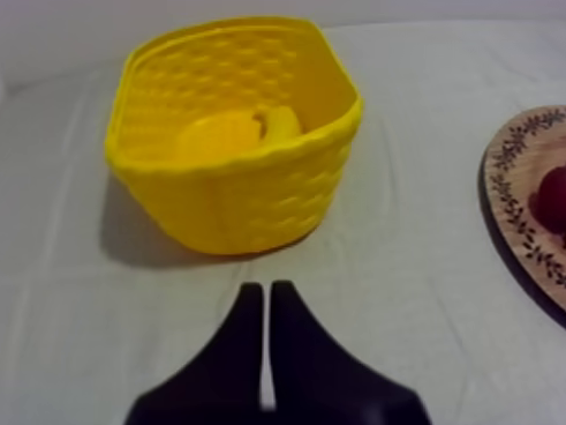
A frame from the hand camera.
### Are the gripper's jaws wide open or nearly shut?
Nearly shut

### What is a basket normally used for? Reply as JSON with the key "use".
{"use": "holding or carrying things"}

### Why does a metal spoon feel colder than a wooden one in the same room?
Metal conducts heat away from your hand faster than wood does.

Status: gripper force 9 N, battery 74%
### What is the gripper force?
9 N

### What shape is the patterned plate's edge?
The visible part of its edge is curved, like part of a circle.

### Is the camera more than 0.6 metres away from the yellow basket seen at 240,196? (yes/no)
No.

